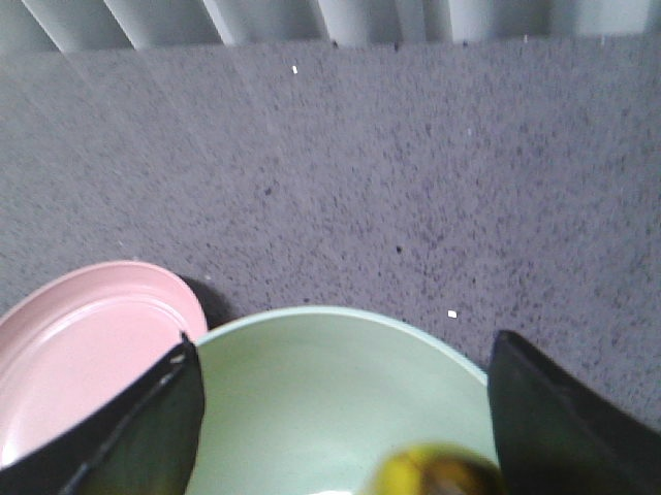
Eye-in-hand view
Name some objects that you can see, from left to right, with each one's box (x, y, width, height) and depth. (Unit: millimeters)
- pink plate: [0, 261, 207, 206]; 362 mm
- light green plate: [187, 306, 309, 189]; 240 mm

